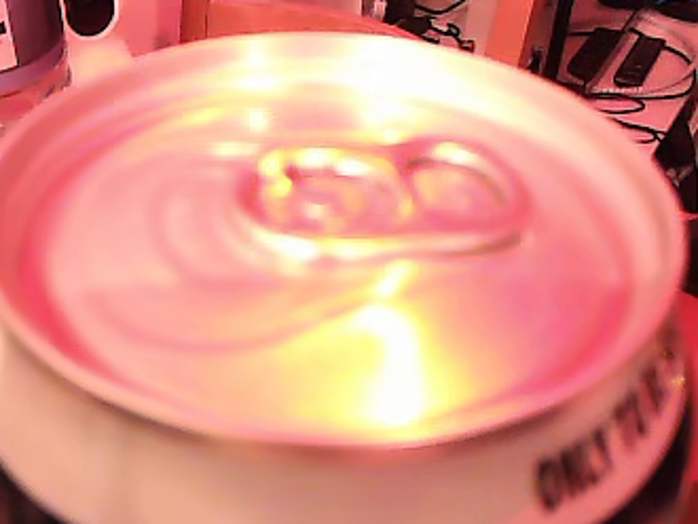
Please verify whether the lens is less than 4 cm from the surface at (87,292).
no

depth of the surface at (102,421)
Use cm. Number only.
6.4

Say how far the surface at (39,482) is from the surface at (58,491). Use cm. Number only.
0.2

